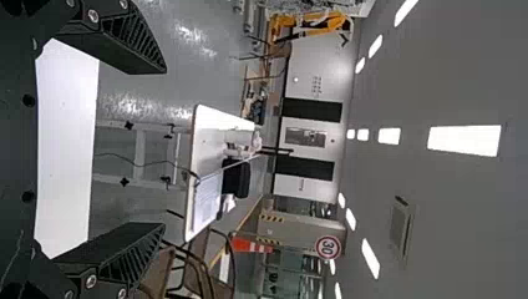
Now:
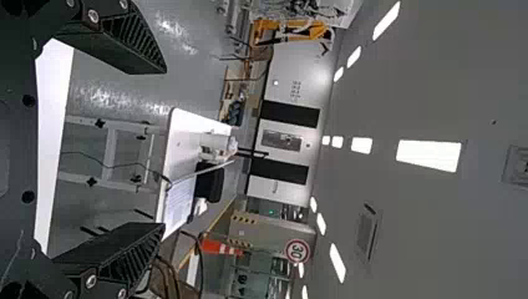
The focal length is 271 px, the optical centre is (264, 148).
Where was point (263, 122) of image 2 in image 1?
[285, 120]
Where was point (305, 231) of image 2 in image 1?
[335, 227]
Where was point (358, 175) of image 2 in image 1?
[387, 167]
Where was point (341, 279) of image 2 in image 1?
[376, 275]
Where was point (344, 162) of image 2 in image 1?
[371, 155]
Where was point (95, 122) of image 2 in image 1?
[124, 125]
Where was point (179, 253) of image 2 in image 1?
[211, 250]
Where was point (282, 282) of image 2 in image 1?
[313, 280]
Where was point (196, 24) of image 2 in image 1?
[213, 25]
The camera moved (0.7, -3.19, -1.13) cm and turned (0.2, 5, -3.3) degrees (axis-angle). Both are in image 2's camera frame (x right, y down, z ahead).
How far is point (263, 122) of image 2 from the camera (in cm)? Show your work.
Same point in image 1: (285, 120)
Lens distortion: small
Without the rotation = (285, 120) rotated by (-0.2, -5, 3.3) degrees = (263, 122)
Disparity in x = 263 - 263 = 0 px, too small to triangulate
Depth by eye ≈ 917.4 cm
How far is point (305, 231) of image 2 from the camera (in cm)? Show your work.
Same point in image 1: (335, 227)
Lens distortion: small
Without the rotation = (335, 227) rotated by (-0.2, -5, 3.3) degrees = (306, 230)
Disparity in x = 306 - 305 = 1 px, too small to triangulate
Depth by eye ≈ 781.5 cm
